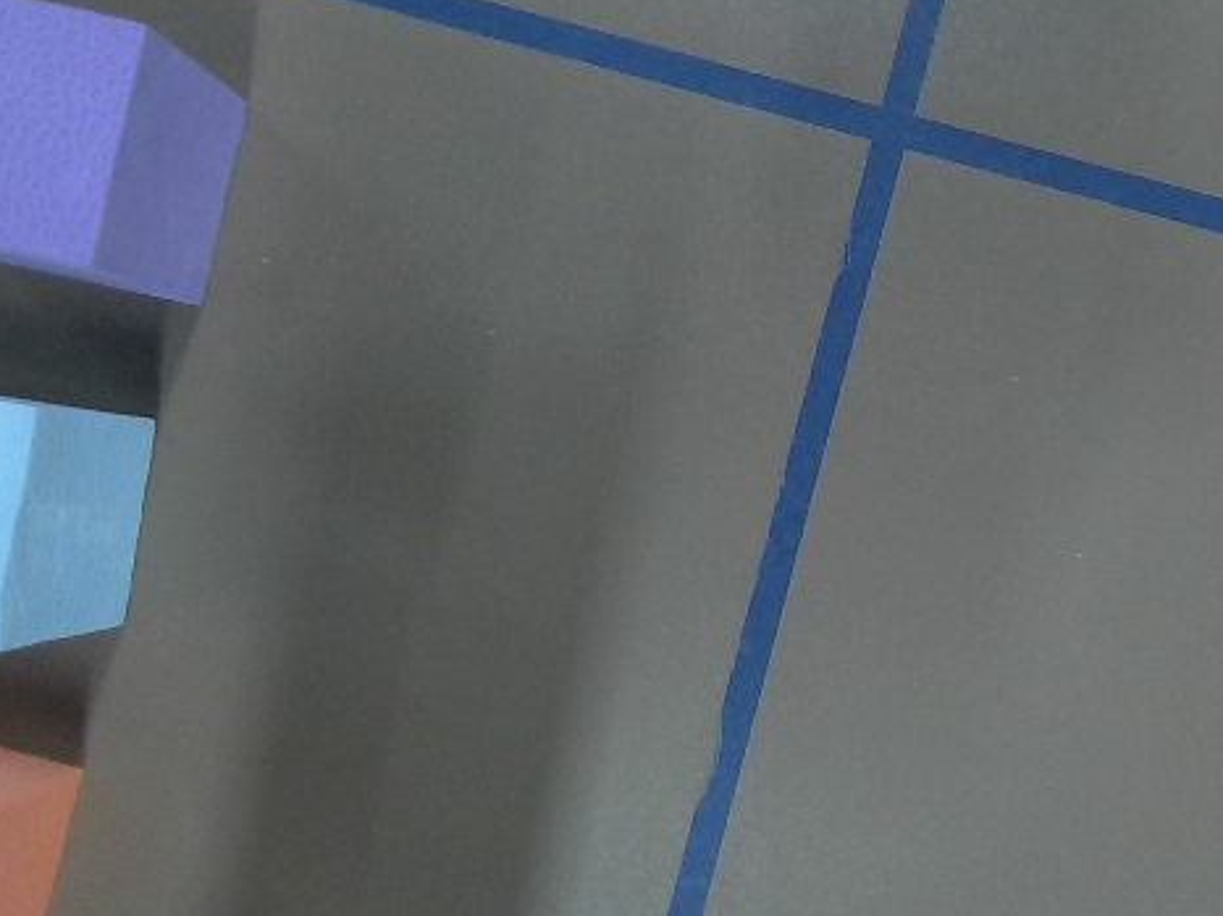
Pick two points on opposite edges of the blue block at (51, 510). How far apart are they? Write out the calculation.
True size ~ 6.1 cm
Edges: (51, 405), (51, 639)
Size in the image = 639 - 405 = 234 px
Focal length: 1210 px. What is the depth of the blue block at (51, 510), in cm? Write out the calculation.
Depth = focal length * true size / size in the image = 1210 * 6.1 / 234 = 31.5 cm
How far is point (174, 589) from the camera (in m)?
0.350
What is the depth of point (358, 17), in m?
0.353
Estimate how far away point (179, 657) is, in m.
0.350
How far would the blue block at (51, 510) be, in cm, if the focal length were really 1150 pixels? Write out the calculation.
Depth = focal length * true size / size in the image = 1150 * 6.1 / 234 = 30.0 cm
